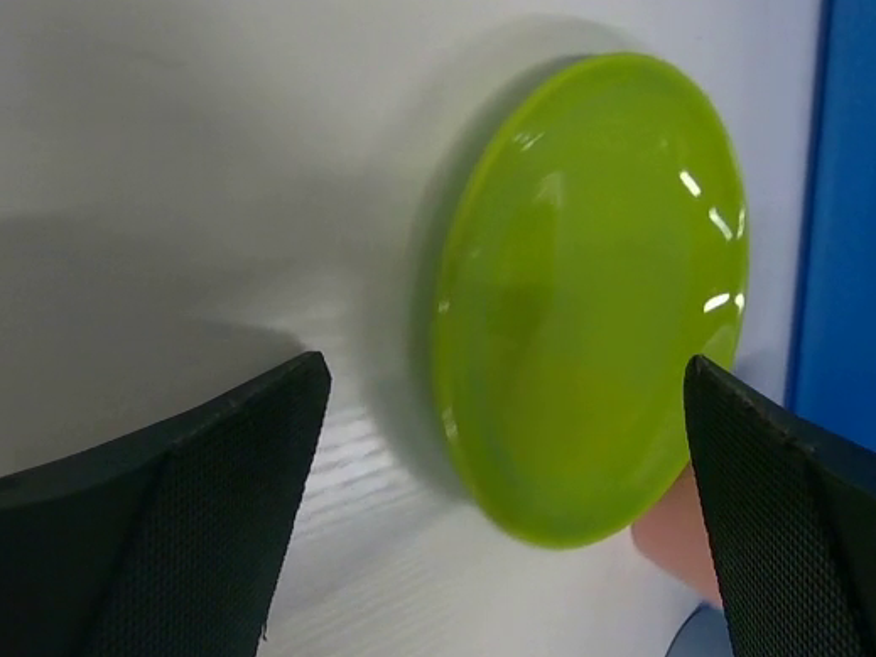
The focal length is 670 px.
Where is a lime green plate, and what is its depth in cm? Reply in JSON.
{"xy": [596, 259], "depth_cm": 20.6}
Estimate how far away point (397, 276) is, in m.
0.162
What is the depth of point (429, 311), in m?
0.171
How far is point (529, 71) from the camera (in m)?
0.183
